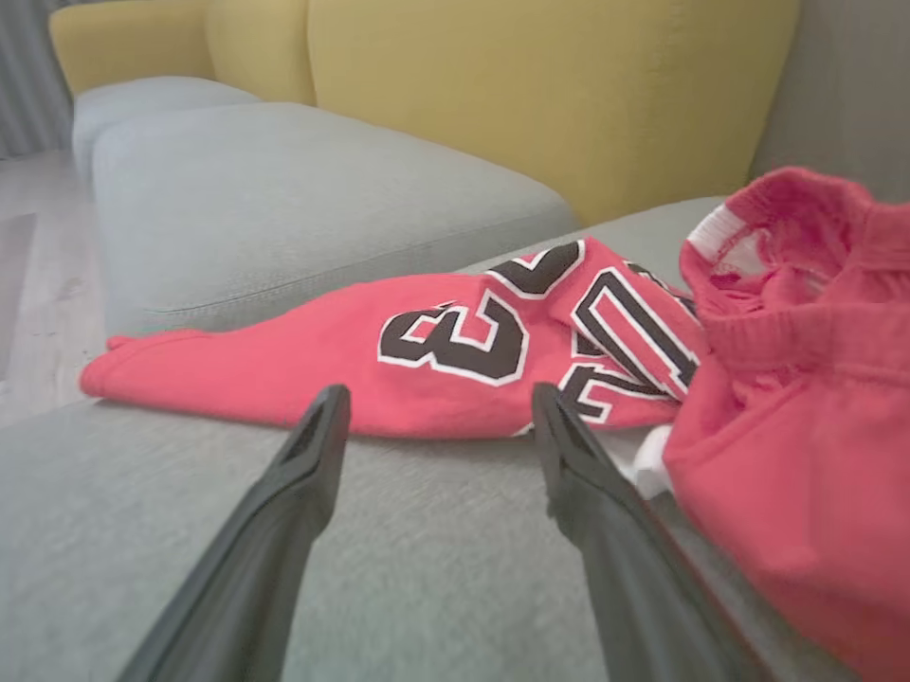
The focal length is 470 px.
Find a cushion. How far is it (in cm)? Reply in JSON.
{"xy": [275, 202], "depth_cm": 53.2}
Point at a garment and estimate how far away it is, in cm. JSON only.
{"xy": [440, 344], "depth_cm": 19.3}
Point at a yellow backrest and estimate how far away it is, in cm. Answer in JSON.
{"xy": [604, 93], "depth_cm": 58.7}
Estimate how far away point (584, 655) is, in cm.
12.9
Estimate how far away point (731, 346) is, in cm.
13.5
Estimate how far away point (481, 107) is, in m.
0.77
